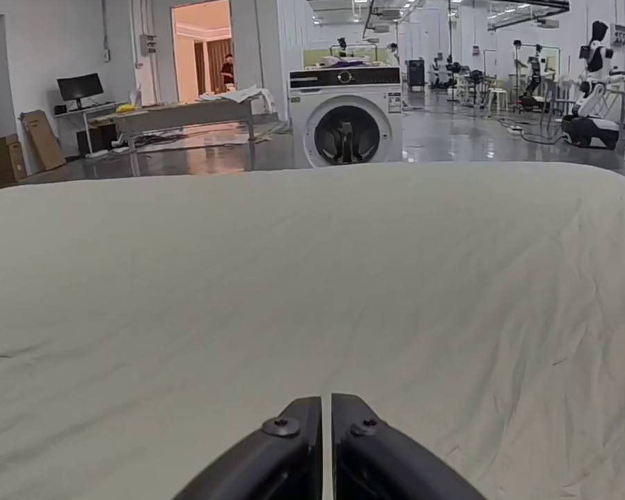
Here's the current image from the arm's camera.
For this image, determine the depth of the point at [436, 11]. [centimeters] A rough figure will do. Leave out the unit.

653

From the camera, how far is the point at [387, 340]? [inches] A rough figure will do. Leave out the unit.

14

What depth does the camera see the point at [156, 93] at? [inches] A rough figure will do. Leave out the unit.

255

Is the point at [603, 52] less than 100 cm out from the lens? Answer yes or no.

No

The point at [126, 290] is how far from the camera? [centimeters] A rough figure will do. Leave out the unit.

47

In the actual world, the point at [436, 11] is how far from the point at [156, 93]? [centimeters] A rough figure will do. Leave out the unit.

556

